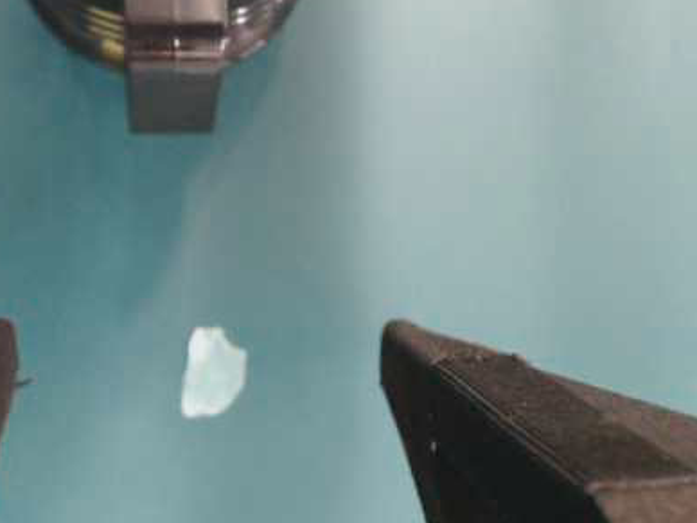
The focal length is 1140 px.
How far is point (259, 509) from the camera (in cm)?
22.4
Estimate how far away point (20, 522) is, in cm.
22.0
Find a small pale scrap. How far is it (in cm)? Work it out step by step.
Pixel: (214, 372)
Endpoints: (210, 418), (220, 327)
Apparent size = sqrt((220 - 210)^2 + (418 - 327)^2) = 92 px
Real size: about 1.8 cm
Depth = focal length * real size / apparent size = 1140 * 1.8 / 92 = 22.3 cm
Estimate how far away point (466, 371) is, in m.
0.13
